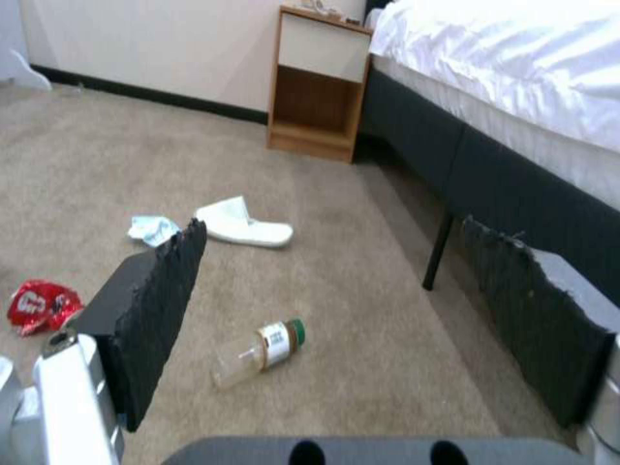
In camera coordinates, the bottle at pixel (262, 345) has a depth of 543 millimetres.
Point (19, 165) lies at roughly 914 millimetres from the camera.
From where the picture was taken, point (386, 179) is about 1434 millimetres away.
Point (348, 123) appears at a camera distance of 1516 millimetres.
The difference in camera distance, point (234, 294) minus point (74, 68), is -813 millimetres.
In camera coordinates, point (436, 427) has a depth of 549 millimetres.
